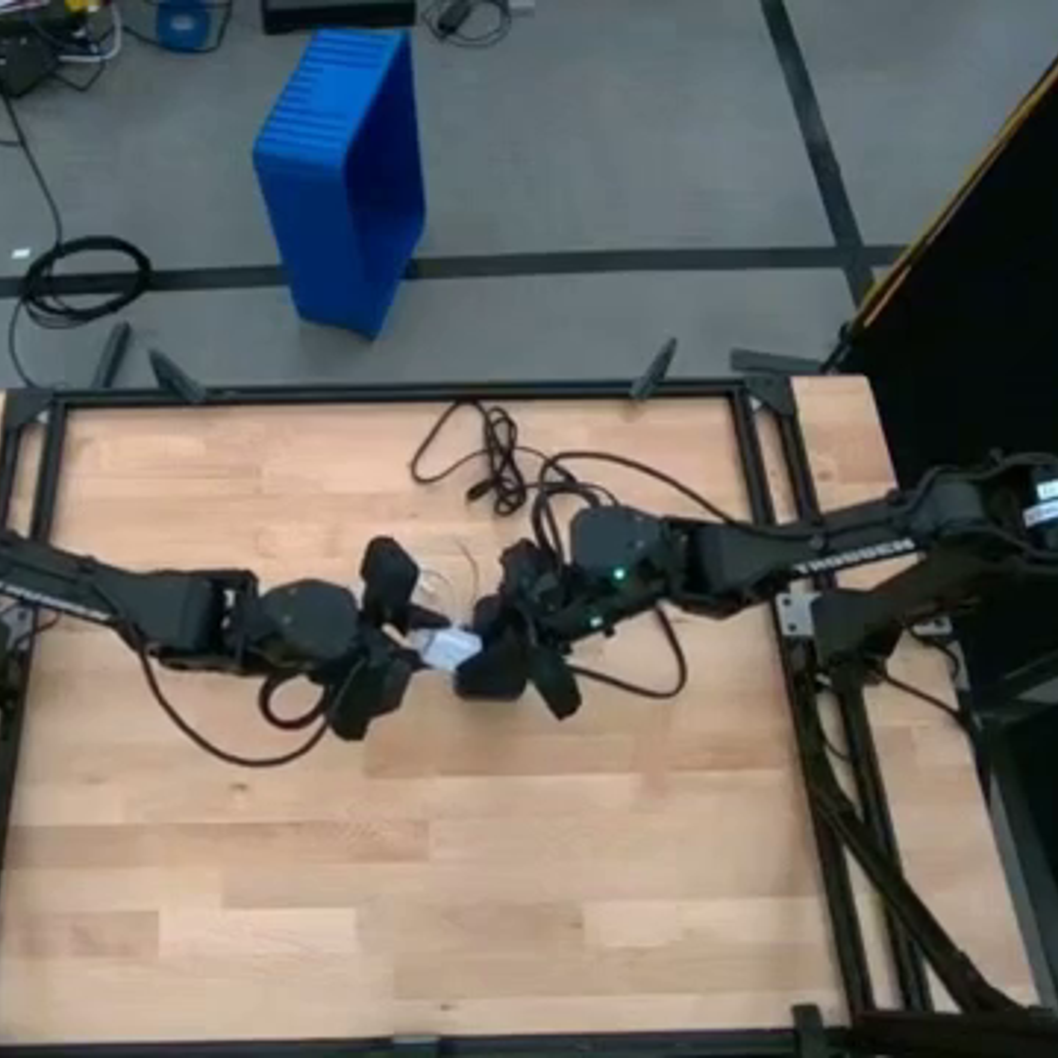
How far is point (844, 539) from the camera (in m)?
0.733
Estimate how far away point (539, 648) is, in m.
0.801
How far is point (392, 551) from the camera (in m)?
0.812
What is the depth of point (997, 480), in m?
0.732
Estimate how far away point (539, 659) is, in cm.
79.2
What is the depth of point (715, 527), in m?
0.802
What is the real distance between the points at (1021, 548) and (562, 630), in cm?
35.3
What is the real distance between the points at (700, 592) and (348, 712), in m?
0.326
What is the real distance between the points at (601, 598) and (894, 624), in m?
0.286
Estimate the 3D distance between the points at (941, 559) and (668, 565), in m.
0.237
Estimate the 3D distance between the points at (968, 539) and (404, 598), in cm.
43.5
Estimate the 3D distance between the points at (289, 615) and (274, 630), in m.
0.022
